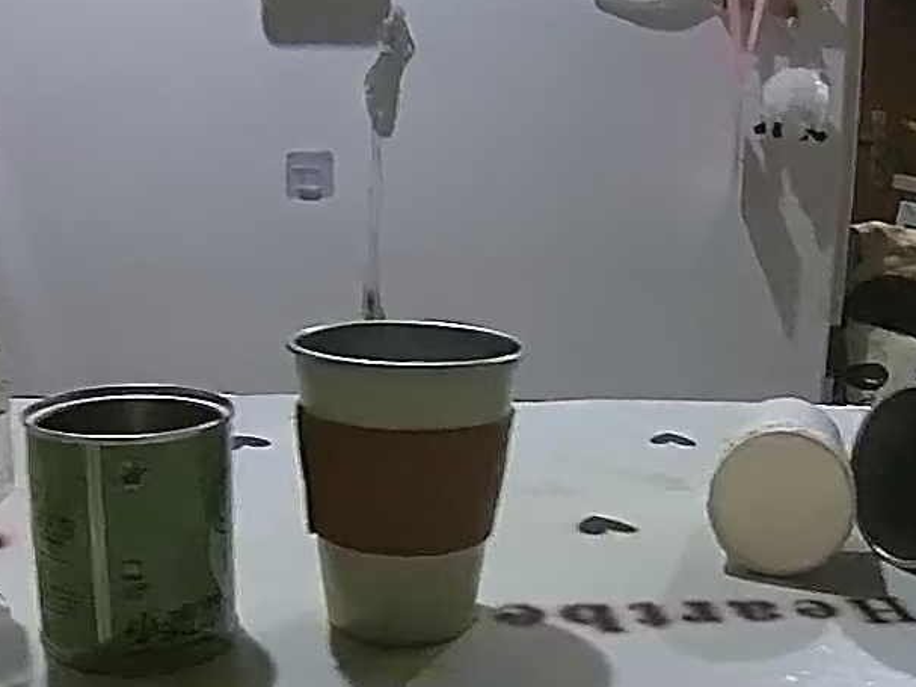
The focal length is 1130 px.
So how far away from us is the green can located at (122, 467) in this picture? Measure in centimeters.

I'd estimate 34.4cm.

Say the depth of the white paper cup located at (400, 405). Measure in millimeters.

367mm from the camera.

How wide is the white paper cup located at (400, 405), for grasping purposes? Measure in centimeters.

Maybe 6.8cm.

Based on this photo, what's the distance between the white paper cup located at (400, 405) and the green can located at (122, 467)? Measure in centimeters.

Estimated: 9.2cm.

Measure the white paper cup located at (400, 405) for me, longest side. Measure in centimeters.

It's 12.1cm long.

